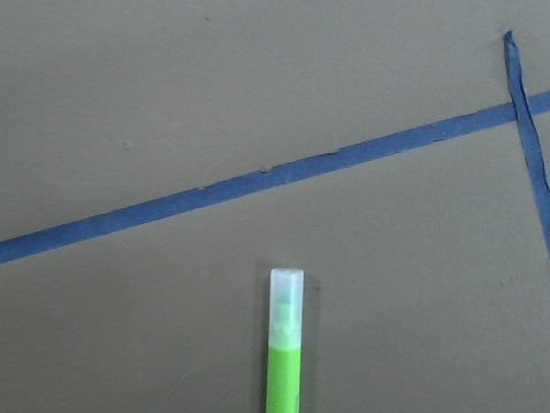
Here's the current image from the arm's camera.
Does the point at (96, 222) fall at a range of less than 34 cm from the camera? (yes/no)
Yes
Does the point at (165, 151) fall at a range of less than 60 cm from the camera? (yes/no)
Yes
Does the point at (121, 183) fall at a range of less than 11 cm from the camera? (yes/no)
No
